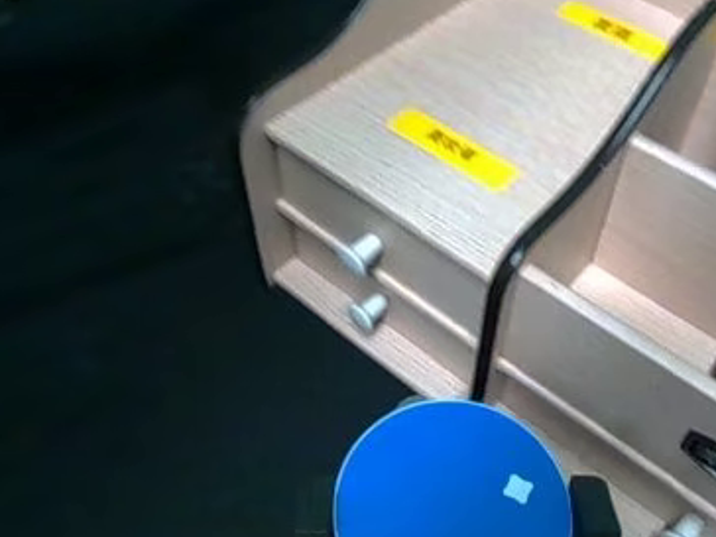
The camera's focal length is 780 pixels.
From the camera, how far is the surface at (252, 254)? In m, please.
0.32 m
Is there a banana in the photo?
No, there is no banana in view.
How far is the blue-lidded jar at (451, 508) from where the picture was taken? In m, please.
0.15 m
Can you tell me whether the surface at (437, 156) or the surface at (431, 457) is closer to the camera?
the surface at (431, 457)
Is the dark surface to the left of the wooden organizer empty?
Yes, it's empty
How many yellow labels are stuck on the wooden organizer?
Two yellow labels
